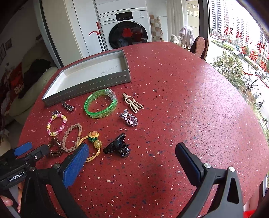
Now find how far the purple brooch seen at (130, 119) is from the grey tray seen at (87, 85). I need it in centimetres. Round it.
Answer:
About 15 cm.
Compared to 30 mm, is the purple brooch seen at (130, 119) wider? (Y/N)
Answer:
N.
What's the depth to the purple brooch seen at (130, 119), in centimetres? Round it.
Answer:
About 18 cm.
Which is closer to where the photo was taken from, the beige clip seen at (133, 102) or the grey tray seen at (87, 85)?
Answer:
The beige clip.
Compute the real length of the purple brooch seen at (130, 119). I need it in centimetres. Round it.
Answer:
About 3 cm.
